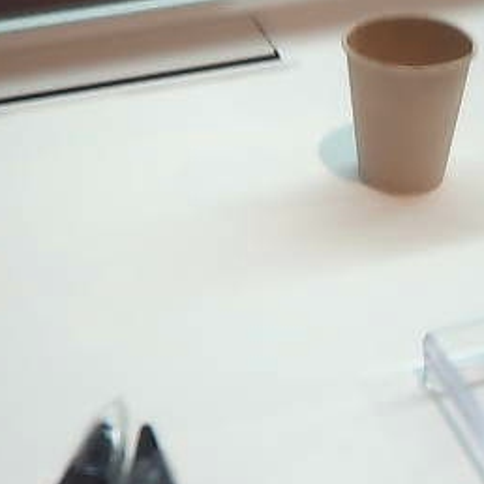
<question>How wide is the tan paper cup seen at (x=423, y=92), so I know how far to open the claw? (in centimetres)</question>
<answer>~5.9 cm</answer>
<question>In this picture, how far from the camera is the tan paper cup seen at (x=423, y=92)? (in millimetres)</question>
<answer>~470 mm</answer>
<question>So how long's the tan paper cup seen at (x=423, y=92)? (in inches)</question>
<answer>~4.2 in</answer>
